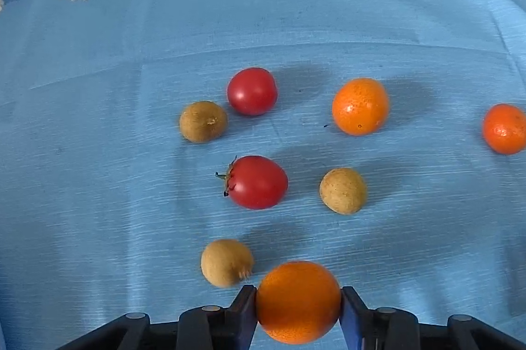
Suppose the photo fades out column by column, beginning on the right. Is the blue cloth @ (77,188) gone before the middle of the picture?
no
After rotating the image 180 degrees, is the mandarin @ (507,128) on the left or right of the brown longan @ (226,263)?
left
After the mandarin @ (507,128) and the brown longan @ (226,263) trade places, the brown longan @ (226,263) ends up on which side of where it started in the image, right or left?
right
